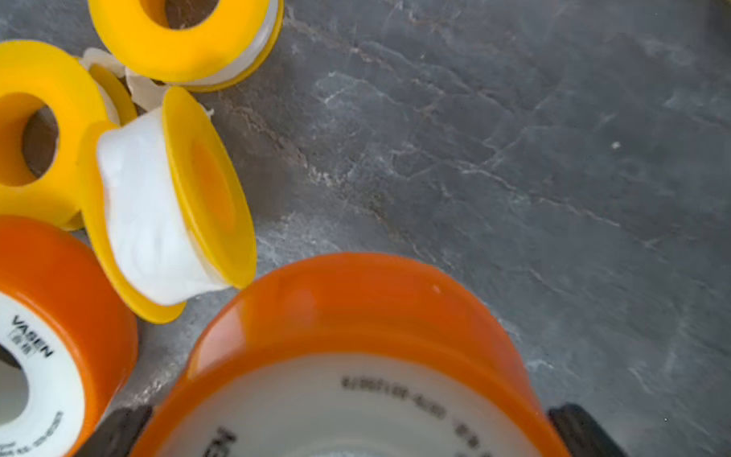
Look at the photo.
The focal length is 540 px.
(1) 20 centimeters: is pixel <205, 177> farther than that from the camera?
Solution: No
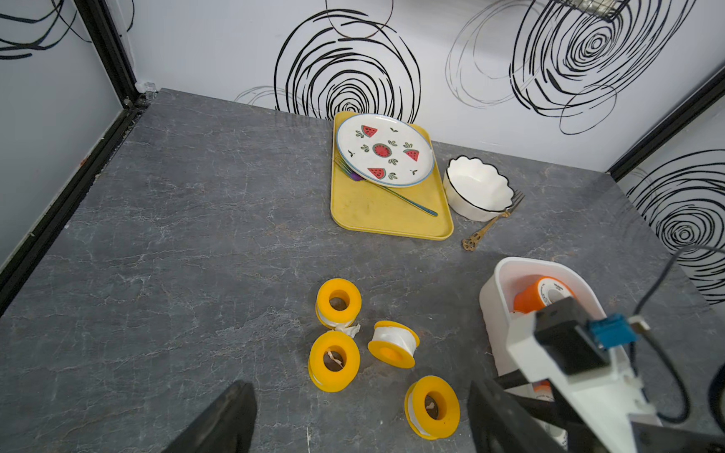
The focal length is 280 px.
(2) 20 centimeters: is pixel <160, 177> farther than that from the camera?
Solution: Yes
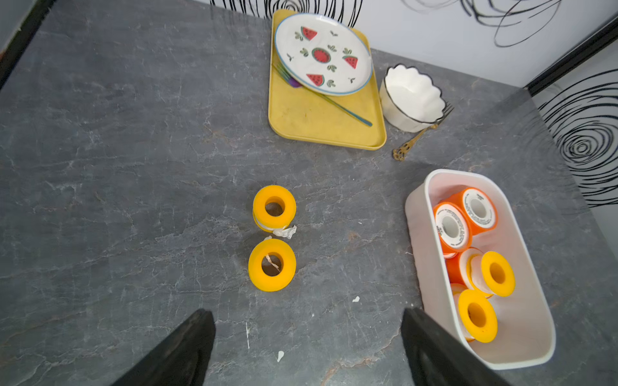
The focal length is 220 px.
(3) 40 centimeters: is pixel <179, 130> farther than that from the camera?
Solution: No
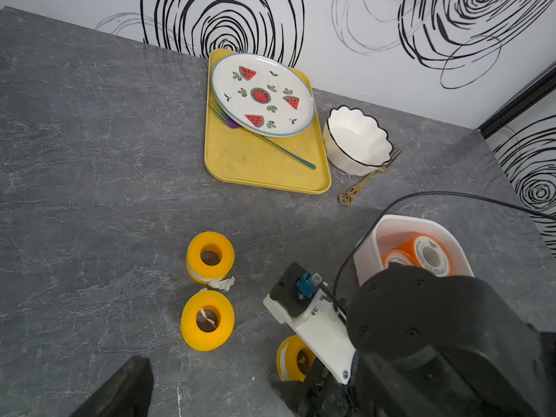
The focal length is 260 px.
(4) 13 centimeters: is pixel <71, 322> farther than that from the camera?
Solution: Yes
